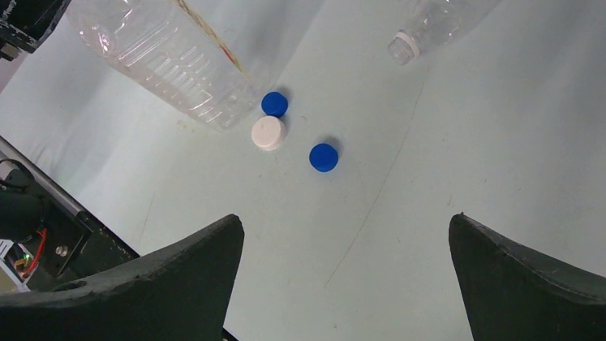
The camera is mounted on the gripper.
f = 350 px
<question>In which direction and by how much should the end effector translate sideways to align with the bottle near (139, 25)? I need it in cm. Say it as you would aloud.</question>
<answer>left seventeen centimetres</answer>
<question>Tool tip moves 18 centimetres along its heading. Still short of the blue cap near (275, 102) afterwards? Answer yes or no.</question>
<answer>yes</answer>
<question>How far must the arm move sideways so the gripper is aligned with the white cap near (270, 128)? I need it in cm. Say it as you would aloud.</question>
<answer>left nine centimetres</answer>
